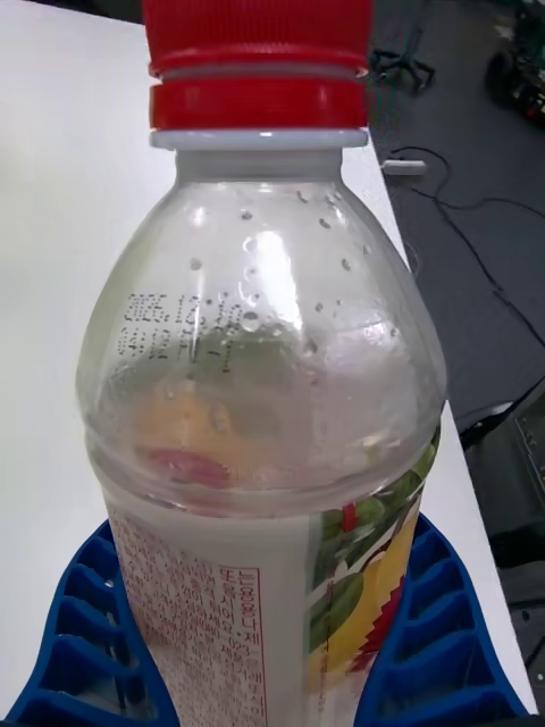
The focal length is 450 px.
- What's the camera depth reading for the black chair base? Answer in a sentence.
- The camera is separated from the black chair base by 2.514 m.
